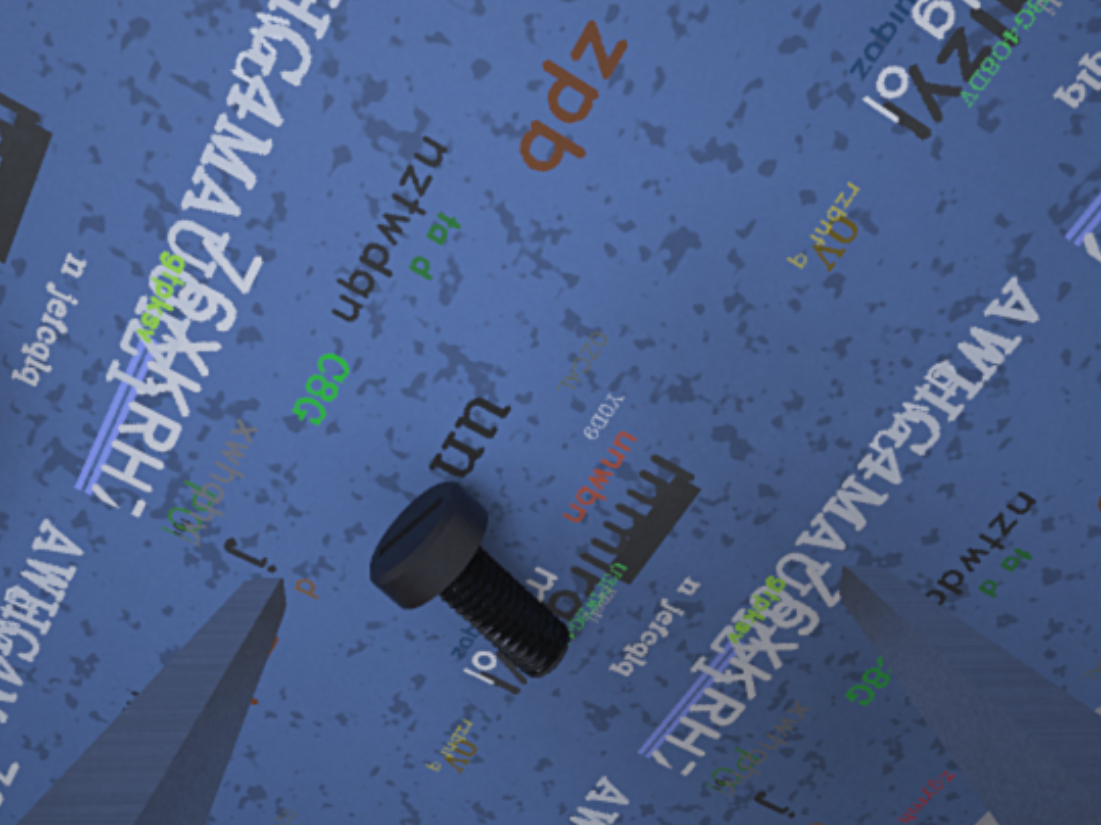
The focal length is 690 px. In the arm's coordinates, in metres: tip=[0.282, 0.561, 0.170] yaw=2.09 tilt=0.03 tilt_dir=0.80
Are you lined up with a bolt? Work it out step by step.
Bolt: pixel (476, 585)
Spot straight below the gripper: (520, 368)
Gap right in the picture ≈ -0.016 m
Gap up in the picture ≈ -0.058 m
Picture right, in the arm's axes = (cos(yaw), sin(yaw)) = (cos(2.09), sin(2.09)) = (-0.496, 0.868)
Picture up, in the arm's axes = (-sin(yaw), cos(yaw)) = (-0.868, -0.496)
Move = gap right × picture right + gap up × picture up = -0.016 × (-0.496, 0.868) + (-0.058) × (-0.868, -0.496) = (0.058, 0.015) m
Target = tip + move = (0.282, 0.561) + (0.058, 0.015) = (0.340, 0.576) m
Length of the move = √(0.058² + 0.015²) = 0.060 m
Lined up (within 0.02 m)? 0.060 ≥ 0.02, so no
